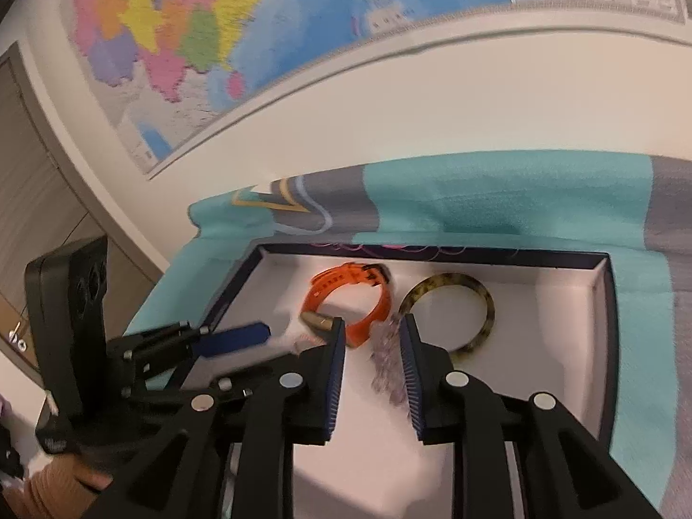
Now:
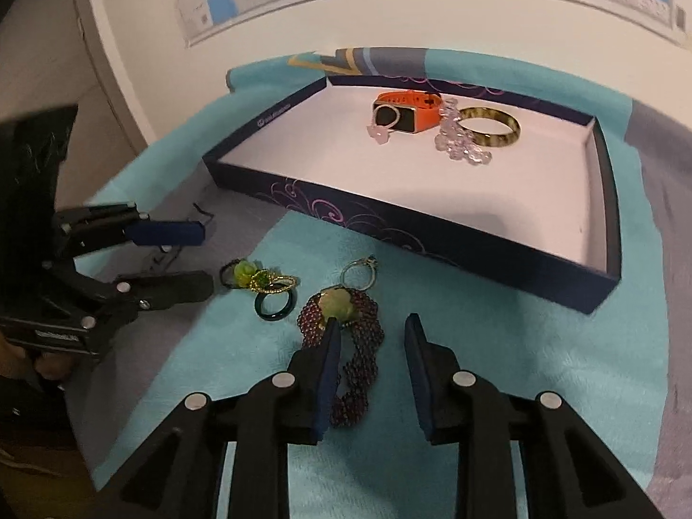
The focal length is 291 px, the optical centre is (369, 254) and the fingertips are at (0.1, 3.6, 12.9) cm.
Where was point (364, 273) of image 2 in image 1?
out of view
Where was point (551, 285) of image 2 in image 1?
out of view
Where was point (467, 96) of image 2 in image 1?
[417, 260]
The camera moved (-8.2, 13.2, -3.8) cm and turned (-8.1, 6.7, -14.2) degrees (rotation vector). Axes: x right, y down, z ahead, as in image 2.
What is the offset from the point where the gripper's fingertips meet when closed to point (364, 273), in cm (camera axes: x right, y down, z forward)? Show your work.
Same point in image 1: out of view, so can't triangulate
Depth ≈ 15.1 cm
Right of the camera = (x - centre x) * depth / focal length = (364 - 369) * 15.1 / 291 = -0.3 cm
Down from the camera = (y - centre y) * depth / focal length = (273 - 254) * 15.1 / 291 = 1.0 cm
Offset = (right, down, depth) - fingertips = (-0.3, 1.0, 15.1) - (0.1, 3.6, 12.9) = (-0.4, -2.6, 2.2) cm
Between the fingers? no
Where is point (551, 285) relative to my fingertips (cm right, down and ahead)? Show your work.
Same point in image 1: out of view, so can't triangulate
Depth ≈ 11.4 cm
Right of the camera ≈ 8.3 cm
Down from the camera ≈ 1.4 cm
Offset = (right, down, depth) - fingertips = (8.3, 1.4, 11.4) - (0.1, 3.6, 12.9) = (8.2, -2.2, -1.5) cm
Between the fingers? no
